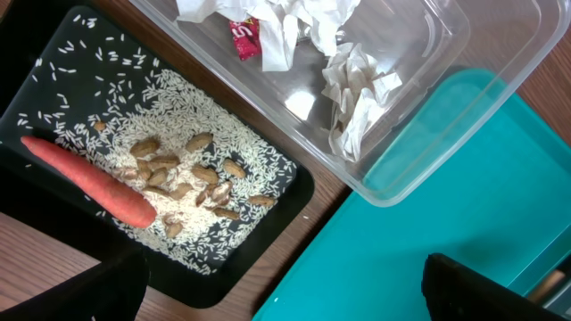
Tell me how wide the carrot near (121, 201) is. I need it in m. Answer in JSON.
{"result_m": 0.023}
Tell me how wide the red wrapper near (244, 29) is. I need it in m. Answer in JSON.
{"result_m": 0.020}
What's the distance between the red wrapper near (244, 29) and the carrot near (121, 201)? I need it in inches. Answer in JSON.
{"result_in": 7.5}
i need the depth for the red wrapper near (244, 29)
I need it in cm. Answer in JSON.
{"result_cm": 22.4}
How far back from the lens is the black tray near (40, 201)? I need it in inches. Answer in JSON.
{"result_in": 10.6}
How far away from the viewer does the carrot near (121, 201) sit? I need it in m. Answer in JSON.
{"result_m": 0.269}
